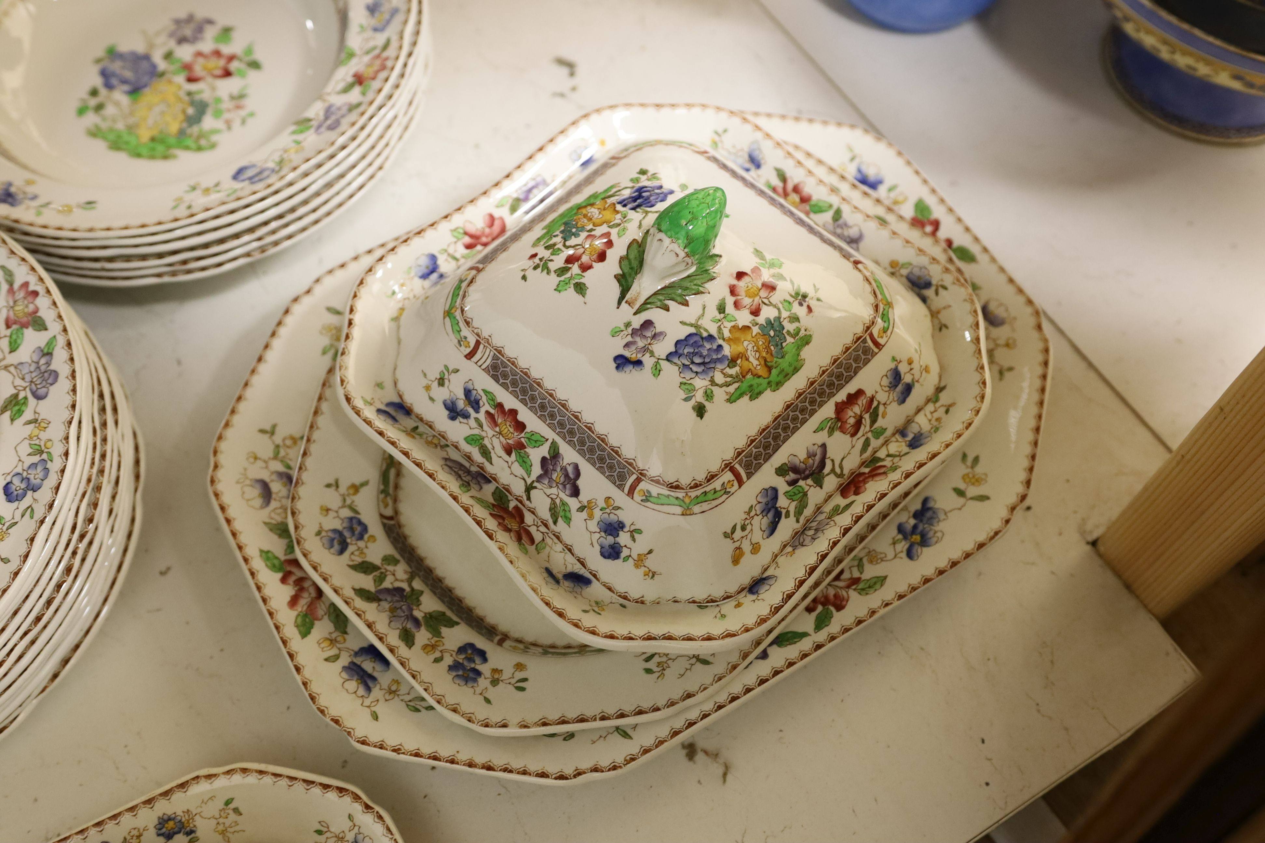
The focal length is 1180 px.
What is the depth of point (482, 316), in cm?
51.5
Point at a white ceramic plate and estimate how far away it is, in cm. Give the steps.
Location: (610, 754)
Edges: (268, 614), (1040, 425)
Apparent size = √((1040 − 268)² + (614 − 425)²) = 795 px
True size ≈ 36.0 cm
Distance from the camera = focal length × true size ÷ apparent size = 1180 × 36.0 ÷ 795 = 53.4 cm
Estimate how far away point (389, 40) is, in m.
0.632
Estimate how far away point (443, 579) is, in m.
0.549
